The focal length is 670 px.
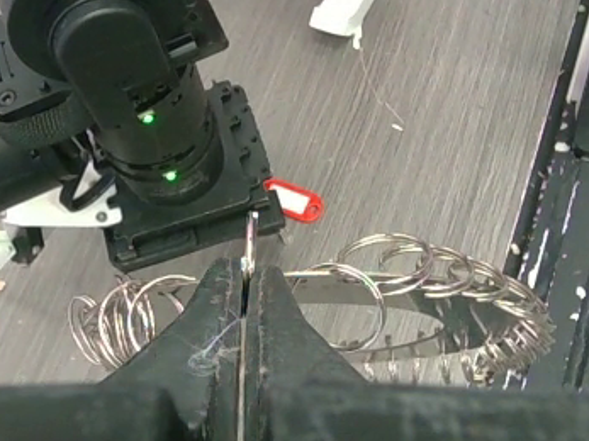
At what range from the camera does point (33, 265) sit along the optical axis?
0.485 metres

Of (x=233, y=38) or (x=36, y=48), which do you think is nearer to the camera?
(x=36, y=48)

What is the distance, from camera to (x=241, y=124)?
37.4 centimetres

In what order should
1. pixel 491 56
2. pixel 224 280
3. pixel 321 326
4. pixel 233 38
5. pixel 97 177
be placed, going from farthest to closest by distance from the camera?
pixel 233 38 → pixel 491 56 → pixel 321 326 → pixel 97 177 → pixel 224 280

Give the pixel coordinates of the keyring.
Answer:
(437, 289)

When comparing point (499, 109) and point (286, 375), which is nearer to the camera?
point (286, 375)

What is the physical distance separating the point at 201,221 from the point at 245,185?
0.100ft

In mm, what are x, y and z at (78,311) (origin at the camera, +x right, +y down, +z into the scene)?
(-151, 63, 458)

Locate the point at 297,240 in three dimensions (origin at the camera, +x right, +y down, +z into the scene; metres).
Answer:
(0.002, 0.013, 0.462)

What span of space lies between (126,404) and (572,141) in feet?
1.529

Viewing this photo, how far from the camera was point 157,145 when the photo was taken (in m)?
0.277

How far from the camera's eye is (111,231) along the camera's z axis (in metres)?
0.361

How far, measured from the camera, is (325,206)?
0.469m

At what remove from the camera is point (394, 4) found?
52.8cm

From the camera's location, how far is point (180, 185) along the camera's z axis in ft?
1.063

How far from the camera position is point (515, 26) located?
0.503m

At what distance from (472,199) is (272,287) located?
35.5 cm

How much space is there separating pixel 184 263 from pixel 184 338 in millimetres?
375
